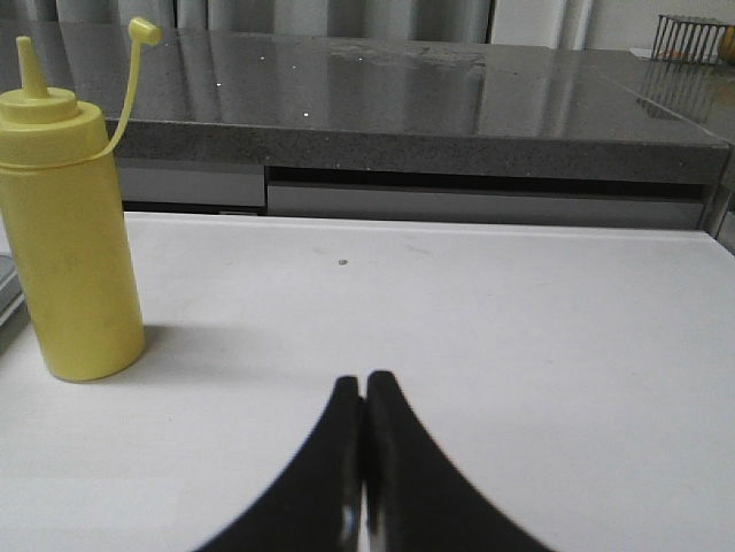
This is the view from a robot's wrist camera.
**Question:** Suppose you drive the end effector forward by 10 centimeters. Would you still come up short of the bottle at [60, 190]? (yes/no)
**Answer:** yes

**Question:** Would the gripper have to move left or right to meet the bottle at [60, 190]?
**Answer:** left

